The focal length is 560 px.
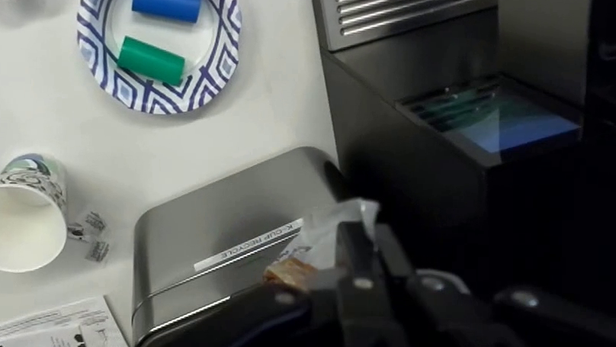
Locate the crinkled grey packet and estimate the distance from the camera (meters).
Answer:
[325,232], 0.172 meters

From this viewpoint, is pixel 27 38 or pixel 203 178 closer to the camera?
pixel 27 38

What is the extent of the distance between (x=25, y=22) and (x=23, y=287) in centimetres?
30.0

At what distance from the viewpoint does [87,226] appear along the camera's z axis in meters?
0.604

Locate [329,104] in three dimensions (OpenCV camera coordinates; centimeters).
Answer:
(2.2, -7.5, 61.7)

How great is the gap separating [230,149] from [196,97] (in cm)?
8.5

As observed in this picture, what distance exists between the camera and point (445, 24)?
0.571 m

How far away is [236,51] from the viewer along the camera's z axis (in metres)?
0.538

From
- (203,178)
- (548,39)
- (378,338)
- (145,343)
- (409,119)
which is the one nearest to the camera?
(378,338)

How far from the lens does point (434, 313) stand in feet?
0.383

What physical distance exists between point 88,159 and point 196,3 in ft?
0.654

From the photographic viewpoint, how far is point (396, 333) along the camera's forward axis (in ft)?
0.331

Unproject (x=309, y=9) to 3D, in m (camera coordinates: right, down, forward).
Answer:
(0.000, -0.165, 0.576)

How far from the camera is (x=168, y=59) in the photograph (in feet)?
1.757

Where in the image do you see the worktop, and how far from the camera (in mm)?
(272,107), 608 mm

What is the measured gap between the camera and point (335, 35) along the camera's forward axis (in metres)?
0.557

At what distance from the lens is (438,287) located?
0.128m

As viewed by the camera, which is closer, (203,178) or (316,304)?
(316,304)

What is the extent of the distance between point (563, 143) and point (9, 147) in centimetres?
49.8
